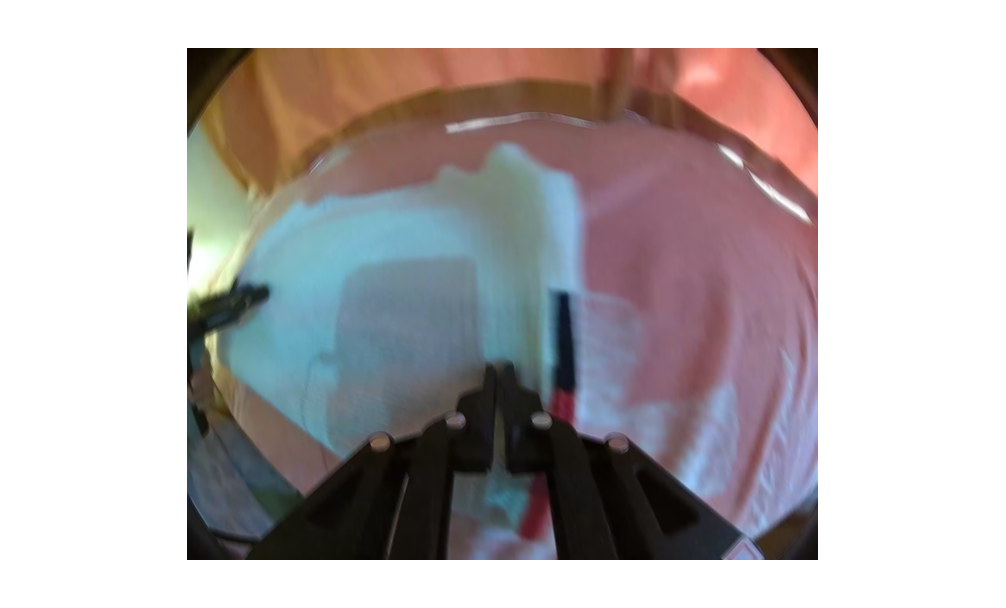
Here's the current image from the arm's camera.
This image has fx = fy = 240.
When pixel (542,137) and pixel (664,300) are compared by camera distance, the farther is pixel (542,137).
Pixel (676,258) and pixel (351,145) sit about 0.64 m from each other.
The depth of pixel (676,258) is 0.18 m.
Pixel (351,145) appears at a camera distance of 0.38 m.
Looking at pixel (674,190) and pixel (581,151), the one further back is pixel (581,151).
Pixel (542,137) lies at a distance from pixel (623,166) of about 0.12 m.
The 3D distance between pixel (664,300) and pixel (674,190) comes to 0.18 m.
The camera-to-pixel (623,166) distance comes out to 0.24 m.
